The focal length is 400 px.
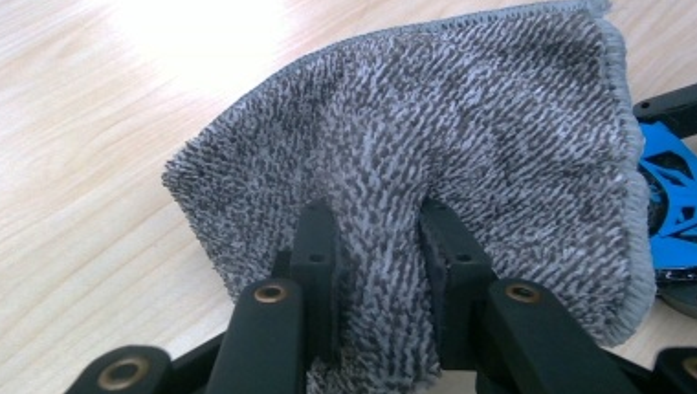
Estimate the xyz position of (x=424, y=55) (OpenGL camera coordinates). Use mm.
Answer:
(19, 35, -101)

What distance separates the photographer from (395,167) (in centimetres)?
9.2

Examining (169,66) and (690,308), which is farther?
(169,66)

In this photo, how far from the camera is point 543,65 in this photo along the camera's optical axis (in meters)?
0.100

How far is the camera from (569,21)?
97mm

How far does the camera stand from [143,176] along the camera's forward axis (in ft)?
0.577

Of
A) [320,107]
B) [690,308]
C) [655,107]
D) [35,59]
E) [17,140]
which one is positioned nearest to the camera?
[320,107]

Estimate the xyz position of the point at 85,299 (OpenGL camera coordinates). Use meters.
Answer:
(-0.103, -0.040, -0.151)

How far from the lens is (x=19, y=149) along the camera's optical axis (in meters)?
0.183

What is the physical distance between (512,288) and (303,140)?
6.8 cm

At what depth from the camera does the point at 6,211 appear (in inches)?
6.61

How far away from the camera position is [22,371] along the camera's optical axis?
139 mm

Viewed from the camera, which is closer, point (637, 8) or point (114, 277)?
point (114, 277)

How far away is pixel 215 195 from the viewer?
0.125 m

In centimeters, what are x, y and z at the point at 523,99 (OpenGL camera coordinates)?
(4.3, 2.4, -9.8)

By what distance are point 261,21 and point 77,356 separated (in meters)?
0.184

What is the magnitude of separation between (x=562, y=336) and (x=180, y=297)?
0.443 feet

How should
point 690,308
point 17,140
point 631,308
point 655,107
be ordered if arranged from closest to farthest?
point 631,308
point 690,308
point 655,107
point 17,140

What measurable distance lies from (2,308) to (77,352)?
0.038 meters

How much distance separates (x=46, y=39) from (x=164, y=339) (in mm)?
187

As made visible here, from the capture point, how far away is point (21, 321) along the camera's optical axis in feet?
0.481

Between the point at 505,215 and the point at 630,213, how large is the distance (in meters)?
0.025

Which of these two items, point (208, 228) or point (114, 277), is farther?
point (114, 277)
